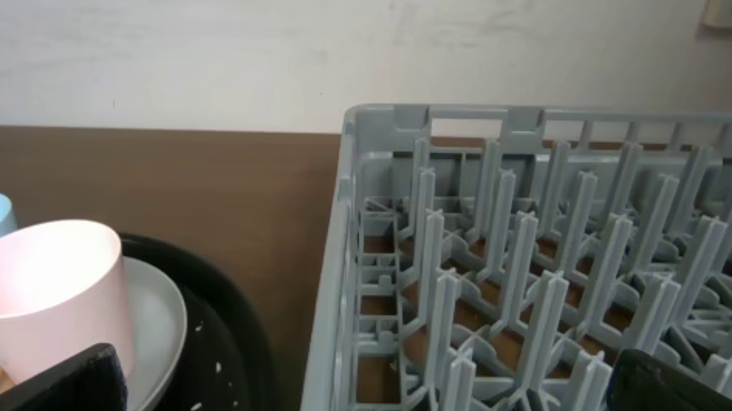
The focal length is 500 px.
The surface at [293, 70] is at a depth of 59 centimetres.
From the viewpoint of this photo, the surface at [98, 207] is 47 centimetres away.
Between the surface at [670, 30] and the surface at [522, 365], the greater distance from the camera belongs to the surface at [670, 30].
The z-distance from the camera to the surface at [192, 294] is 35 centimetres.
